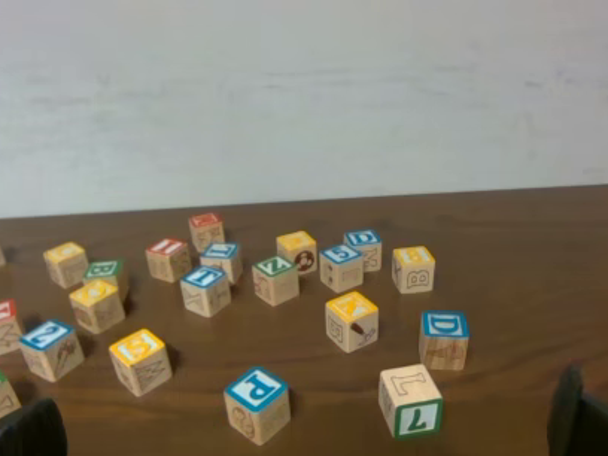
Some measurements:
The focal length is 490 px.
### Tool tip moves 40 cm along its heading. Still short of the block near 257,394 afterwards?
No

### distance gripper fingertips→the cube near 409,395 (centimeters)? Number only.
21

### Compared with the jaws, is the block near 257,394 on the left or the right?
left

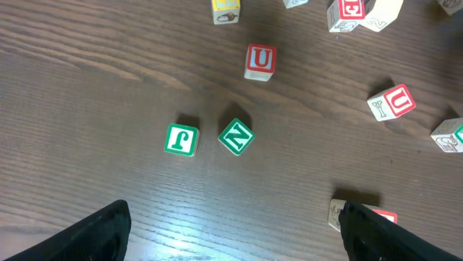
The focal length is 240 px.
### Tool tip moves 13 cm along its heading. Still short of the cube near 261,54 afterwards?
Yes

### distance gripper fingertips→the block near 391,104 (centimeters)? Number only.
25

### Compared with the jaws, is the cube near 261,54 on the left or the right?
right

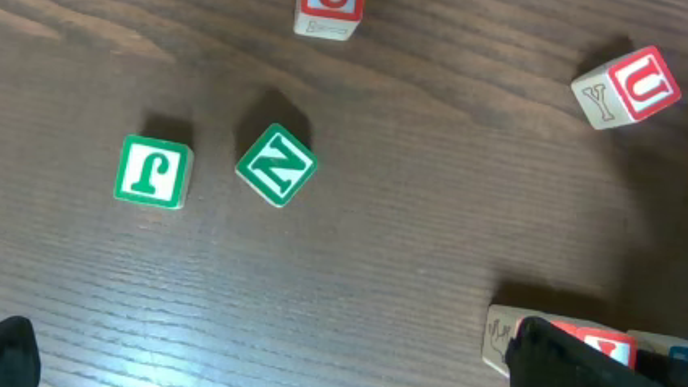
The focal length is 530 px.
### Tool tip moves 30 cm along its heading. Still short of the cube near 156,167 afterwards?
No

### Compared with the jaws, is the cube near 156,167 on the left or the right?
left

